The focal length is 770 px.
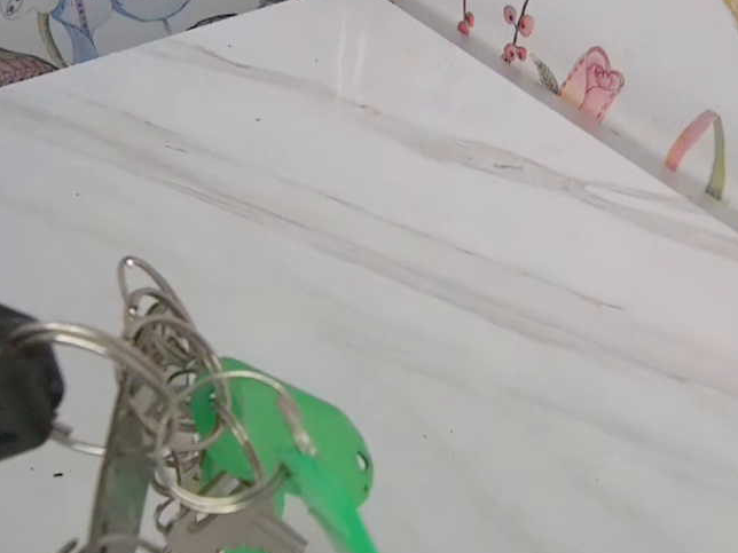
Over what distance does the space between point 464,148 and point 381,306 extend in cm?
16.2

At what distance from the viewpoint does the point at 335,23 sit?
0.66 meters

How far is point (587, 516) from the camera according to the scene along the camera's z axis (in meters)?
0.36

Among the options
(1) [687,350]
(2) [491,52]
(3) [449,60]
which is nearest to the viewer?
(1) [687,350]

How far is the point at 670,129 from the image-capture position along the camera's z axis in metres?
0.57

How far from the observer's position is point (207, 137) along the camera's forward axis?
536 mm

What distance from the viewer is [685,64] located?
0.54m

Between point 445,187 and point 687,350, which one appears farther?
point 445,187

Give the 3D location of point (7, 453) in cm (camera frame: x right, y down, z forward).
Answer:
(-4.7, 2.2, 10.5)

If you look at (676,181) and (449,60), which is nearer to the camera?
(676,181)

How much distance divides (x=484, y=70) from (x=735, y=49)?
0.639ft

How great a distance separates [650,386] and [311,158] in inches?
10.27

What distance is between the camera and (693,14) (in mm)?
519

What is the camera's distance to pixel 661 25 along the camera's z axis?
54.3 centimetres

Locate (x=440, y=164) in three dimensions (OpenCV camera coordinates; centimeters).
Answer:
(5.2, -7.4, 53.6)

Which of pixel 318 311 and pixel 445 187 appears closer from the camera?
pixel 318 311

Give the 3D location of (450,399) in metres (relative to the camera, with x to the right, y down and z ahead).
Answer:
(0.044, 0.060, 0.400)

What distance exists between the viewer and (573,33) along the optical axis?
0.61m

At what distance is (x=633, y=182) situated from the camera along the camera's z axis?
53.5cm

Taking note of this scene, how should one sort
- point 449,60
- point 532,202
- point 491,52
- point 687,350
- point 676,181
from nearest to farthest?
1. point 687,350
2. point 532,202
3. point 676,181
4. point 449,60
5. point 491,52

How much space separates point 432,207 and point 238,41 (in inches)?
9.16

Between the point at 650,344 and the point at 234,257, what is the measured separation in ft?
0.81

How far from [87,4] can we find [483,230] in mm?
371
